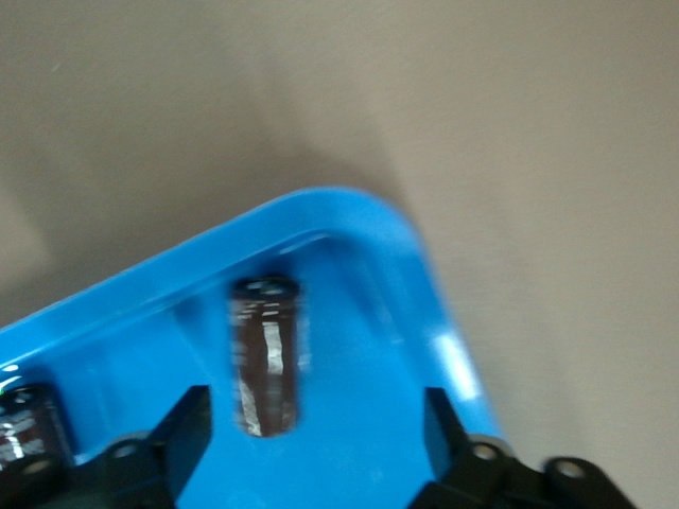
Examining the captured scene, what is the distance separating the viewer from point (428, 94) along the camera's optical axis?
15.8 cm

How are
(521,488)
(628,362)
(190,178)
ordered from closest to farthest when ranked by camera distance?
1. (521,488)
2. (190,178)
3. (628,362)

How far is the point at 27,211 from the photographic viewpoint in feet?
0.554

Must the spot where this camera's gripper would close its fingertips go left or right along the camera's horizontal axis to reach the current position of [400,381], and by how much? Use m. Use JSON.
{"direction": "right", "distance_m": 0.037}

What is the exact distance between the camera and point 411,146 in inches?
6.44

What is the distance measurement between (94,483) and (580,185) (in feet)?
0.637

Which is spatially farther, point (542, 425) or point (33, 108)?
point (542, 425)

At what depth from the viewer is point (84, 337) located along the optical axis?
0.595 feet

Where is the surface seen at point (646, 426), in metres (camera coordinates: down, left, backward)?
(0.084, -0.153, -0.205)

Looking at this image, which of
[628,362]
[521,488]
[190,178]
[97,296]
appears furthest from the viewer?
[628,362]

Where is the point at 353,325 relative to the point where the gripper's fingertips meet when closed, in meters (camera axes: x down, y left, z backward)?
(-0.033, -0.015, -0.018)

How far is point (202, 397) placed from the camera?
144 millimetres

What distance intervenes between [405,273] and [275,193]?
63 millimetres

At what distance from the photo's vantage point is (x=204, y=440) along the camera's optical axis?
0.480 feet

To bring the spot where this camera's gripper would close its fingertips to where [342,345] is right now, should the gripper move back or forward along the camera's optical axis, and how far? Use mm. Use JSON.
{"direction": "forward", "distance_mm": 21}

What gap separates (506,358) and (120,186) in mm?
186

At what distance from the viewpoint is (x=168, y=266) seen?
0.142 metres

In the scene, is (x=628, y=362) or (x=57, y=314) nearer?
(x=57, y=314)

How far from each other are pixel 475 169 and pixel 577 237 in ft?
0.180

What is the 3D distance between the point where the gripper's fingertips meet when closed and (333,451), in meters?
0.052

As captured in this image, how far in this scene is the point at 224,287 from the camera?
0.579ft

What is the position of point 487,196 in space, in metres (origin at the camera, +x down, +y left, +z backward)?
(-0.026, -0.060, -0.170)

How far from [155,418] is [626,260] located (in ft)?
0.748

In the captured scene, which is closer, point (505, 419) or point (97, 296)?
point (97, 296)

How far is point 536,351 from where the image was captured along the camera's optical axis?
19.2cm

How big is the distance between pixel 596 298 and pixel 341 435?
0.135 m

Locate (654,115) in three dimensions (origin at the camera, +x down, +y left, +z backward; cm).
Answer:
(-5.7, -12.3, -16.1)
